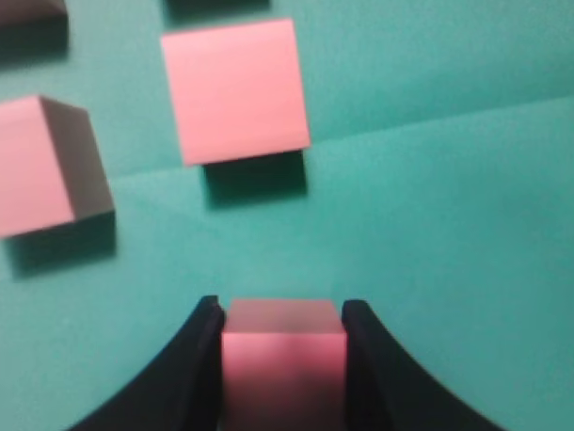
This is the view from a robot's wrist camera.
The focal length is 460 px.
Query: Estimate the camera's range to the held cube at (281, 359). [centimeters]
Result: roughly 10.8 centimeters
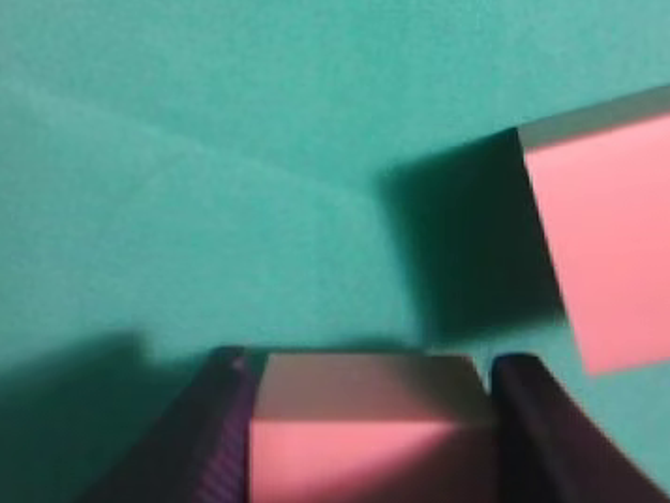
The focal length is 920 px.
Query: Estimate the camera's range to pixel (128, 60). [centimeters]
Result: roughly 14.8 centimeters
